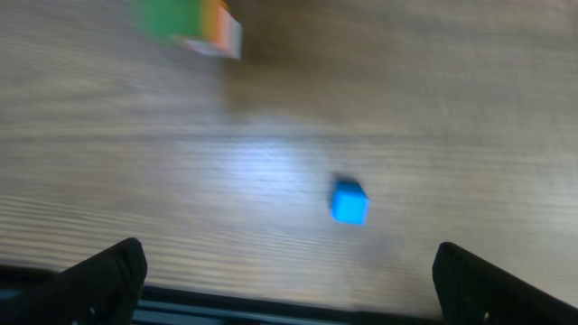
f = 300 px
Tell me the along-axis distance from the gripper's tips to the small blue cube at [349, 203]. Give it in centimetres. No need to be exact. Return JSON.
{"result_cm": 14}
Is the small blue cube at [349, 203] left or right of the robot hand? Return JSON.
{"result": "right"}
